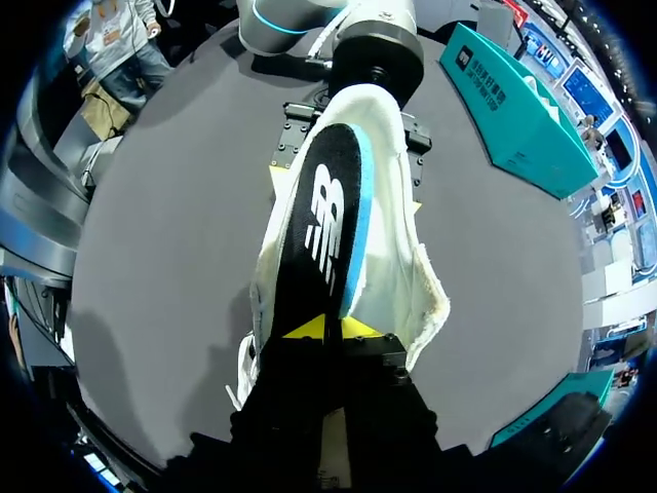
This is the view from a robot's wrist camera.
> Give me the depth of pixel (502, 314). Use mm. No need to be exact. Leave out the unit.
193
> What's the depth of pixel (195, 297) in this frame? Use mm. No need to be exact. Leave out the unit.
162
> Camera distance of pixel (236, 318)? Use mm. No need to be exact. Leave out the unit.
163
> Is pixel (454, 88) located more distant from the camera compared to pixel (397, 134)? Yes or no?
Yes.
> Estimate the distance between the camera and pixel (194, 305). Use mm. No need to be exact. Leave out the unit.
160
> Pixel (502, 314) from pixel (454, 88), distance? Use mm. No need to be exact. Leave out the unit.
442
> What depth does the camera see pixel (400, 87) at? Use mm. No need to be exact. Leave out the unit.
130
